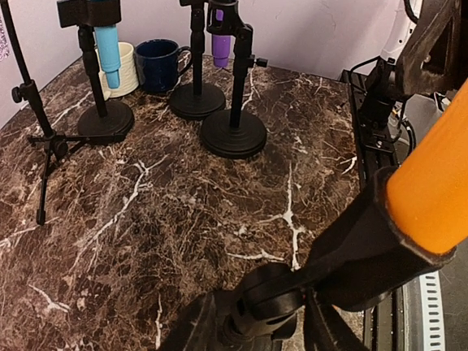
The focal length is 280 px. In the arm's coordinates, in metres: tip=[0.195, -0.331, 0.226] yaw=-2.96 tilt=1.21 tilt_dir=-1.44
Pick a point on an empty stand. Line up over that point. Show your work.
Empty stand: at (233, 123)
Where the gripper would land: (260, 304)
Offset right in the image ≈ -0.014 m
Offset up in the image ≈ 0.332 m
Image right, in the arm's axes = (cos(yaw), sin(yaw)) = (cos(-2.96), sin(-2.96)) = (-0.984, -0.181)
Image up, in the arm's axes = (-sin(yaw), cos(yaw)) = (0.181, -0.984)
Move = offset right × image right + offset up × image up = -0.014 × (-0.984, -0.181) + 0.332 × (0.181, -0.984) = (0.074, -0.324) m
New position = tip + move = (0.195, -0.331) + (0.074, -0.324) = (0.269, -0.655) m
Distance to move = √(0.074² + (-0.324)²) = 0.332 m
Lined up before the move (within 0.02 m)? 0.332 ≥ 0.02, so no
